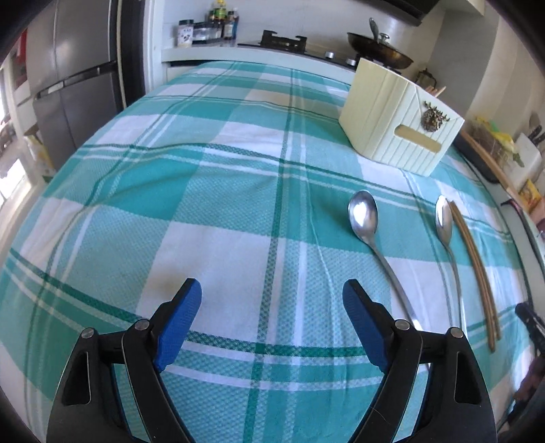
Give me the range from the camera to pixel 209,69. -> Pixel 209,69 appears at a camera distance of 43.9 centimeters.
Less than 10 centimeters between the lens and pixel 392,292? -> nope
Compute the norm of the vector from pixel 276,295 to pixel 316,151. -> Taking depth into account, pixel 276,295 and pixel 316,151 are 18.0 centimeters apart.
